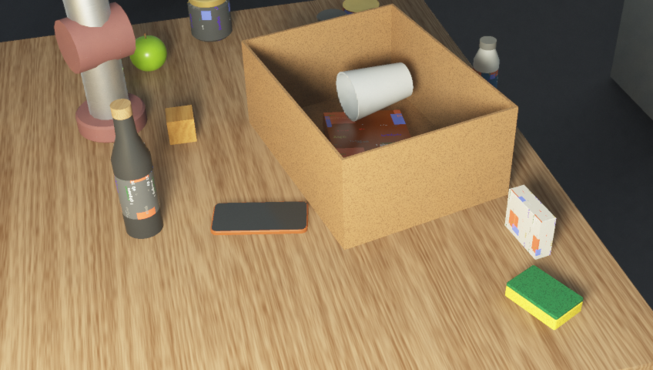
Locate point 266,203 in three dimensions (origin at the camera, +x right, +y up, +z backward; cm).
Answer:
(-9.8, -3.1, -146.5)

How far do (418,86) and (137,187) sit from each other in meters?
0.57

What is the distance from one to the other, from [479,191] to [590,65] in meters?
2.38

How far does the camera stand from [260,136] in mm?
1627

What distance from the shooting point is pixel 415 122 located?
1.65m

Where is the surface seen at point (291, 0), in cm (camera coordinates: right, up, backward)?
(-16.2, 85.4, -416.5)

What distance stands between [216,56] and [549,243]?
849 mm

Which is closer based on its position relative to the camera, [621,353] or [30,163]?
[621,353]

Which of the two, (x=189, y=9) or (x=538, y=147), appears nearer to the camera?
(x=189, y=9)

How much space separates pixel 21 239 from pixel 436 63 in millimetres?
750

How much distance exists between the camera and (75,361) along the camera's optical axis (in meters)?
1.22

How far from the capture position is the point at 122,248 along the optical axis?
140.0 cm

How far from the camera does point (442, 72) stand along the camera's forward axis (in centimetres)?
155.7

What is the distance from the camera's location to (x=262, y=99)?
5.080ft

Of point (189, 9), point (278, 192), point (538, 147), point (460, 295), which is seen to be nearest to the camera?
point (460, 295)

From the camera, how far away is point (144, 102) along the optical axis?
173.7 cm

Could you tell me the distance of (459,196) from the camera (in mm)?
1429
